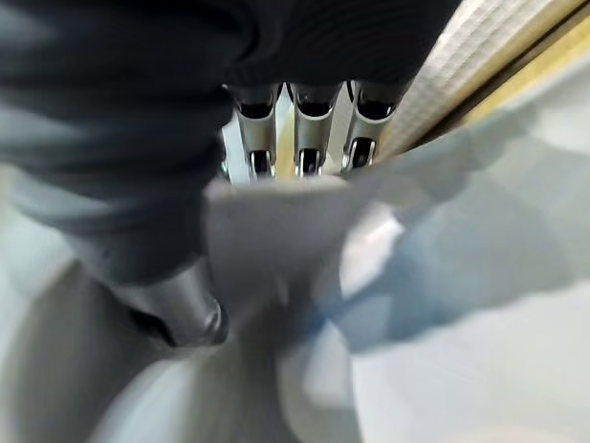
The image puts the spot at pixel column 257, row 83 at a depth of 0.078m.
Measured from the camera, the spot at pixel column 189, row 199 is 0.071m away.
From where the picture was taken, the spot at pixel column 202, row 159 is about 0.067m away.
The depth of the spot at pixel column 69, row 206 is 0.059m.
